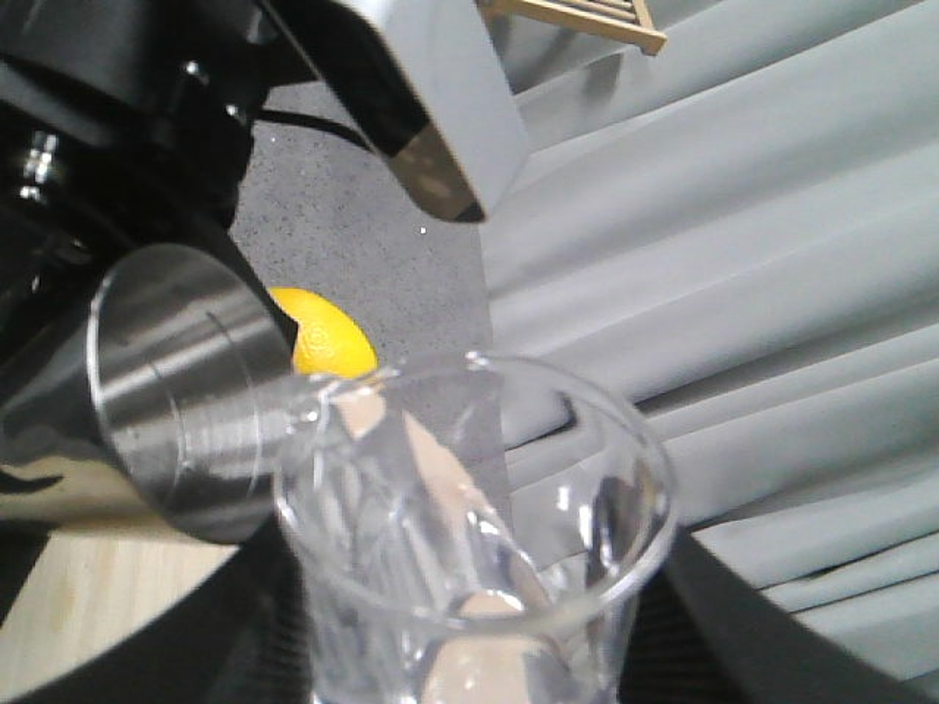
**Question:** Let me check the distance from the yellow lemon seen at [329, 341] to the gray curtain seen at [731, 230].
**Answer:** 20.9 in

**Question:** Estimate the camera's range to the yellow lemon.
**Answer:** 13.8 in

